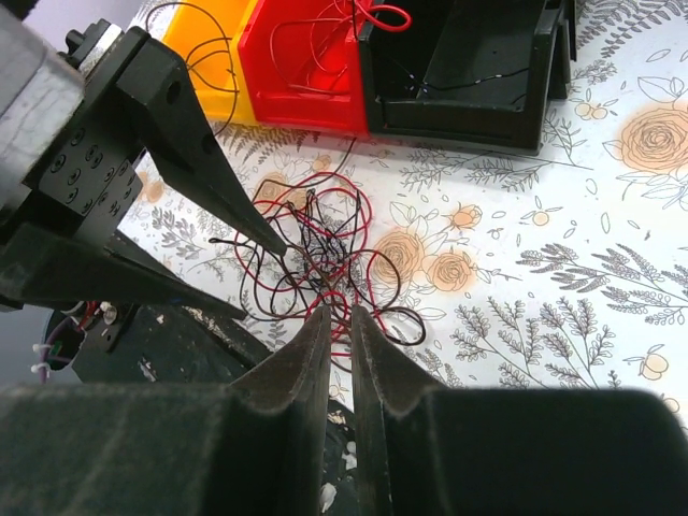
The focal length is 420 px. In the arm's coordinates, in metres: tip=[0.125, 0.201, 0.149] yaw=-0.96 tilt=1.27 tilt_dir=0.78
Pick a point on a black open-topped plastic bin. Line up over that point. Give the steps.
Black open-topped plastic bin: pixel (421, 72)
Going straight down, the gripper lands at: (454, 361)
Error right in the picture ≈ -0.002 m
Error up in the picture ≈ 0.217 m
Picture right, in the arm's axes = (cos(yaw), sin(yaw)) = (cos(-0.96), sin(-0.96)) = (0.574, -0.819)
Picture up, in the arm's axes = (-sin(yaw), cos(yaw)) = (0.819, 0.574)
Move = error right × picture right + error up × picture up = -0.002 × (0.574, -0.819) + 0.217 × (0.819, 0.574) = (0.177, 0.126) m
New position = tip + move = (0.125, 0.201) + (0.177, 0.126) = (0.302, 0.327) m
Distance to move = √(0.177² + 0.126²) = 0.217 m
Lined up to begin with (within 0.02 m)? 0.217 ≥ 0.02, so no
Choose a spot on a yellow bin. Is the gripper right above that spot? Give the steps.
Yellow bin: pixel (191, 27)
Going straight down, the gripper lands at: (454, 361)
Error right in the picture ≈ -0.214 m
Error up in the picture ≈ 0.333 m
Picture right, in the arm's axes = (cos(yaw), sin(yaw)) = (cos(-0.96), sin(-0.96)) = (0.574, -0.819)
Picture up, in the arm's axes = (-sin(yaw), cos(yaw)) = (0.819, 0.574)
Move = error right × picture right + error up × picture up = -0.214 × (0.574, -0.819) + 0.333 × (0.819, 0.574) = (0.150, 0.366) m
New position = tip + move = (0.125, 0.201) + (0.150, 0.366) = (0.275, 0.567) m
Distance to move = √(0.150² + 0.366²) = 0.396 m
Lined up (within 0.02 m)? 0.396 ≥ 0.02, so no
